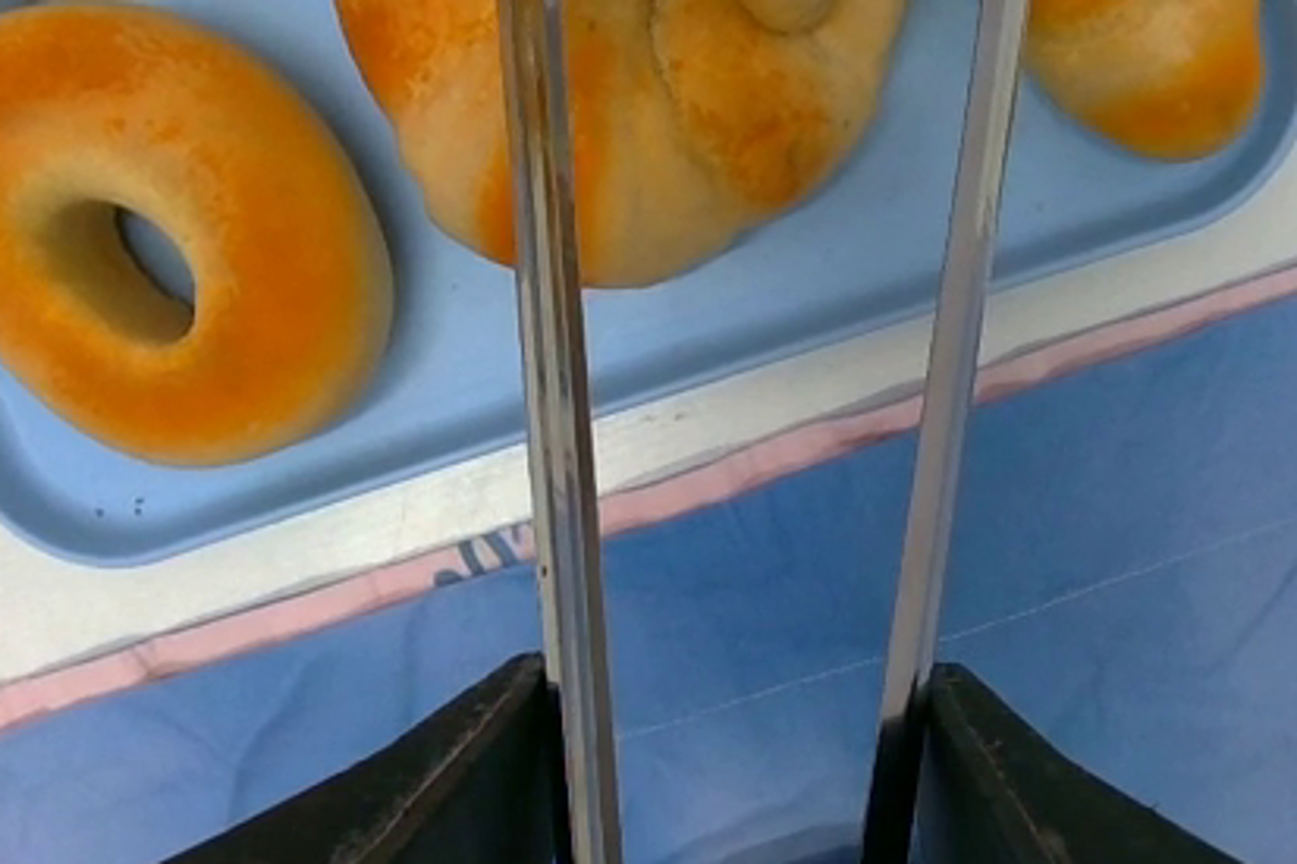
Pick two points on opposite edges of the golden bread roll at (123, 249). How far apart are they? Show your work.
Actual size ≈ 8.1 cm
Opposite edges: (6, 367), (288, 85)
Size in pixels = √((288 - 6)² + (367 - 85)²) = 399 px
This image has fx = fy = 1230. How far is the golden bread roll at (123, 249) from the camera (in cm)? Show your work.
Depth = focal length · actual size / size in pixels = 1230 · 8.1 / 399 = 25.0 cm
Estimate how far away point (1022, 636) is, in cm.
28.7
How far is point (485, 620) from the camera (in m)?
0.288
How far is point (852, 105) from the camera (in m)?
0.233
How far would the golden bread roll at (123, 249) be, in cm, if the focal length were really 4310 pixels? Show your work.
Depth = focal length · actual size / size in pixels = 4310 · 8.1 / 399 = 87.5 cm
